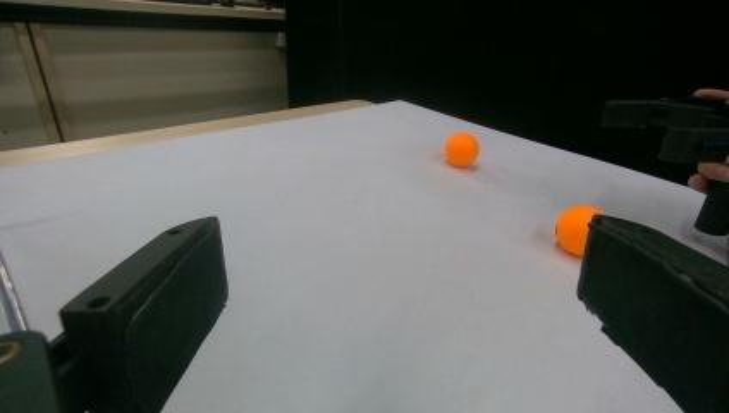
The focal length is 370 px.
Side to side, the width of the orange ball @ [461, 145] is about 3.9 cm.
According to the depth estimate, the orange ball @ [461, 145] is 42.9 cm from the camera.
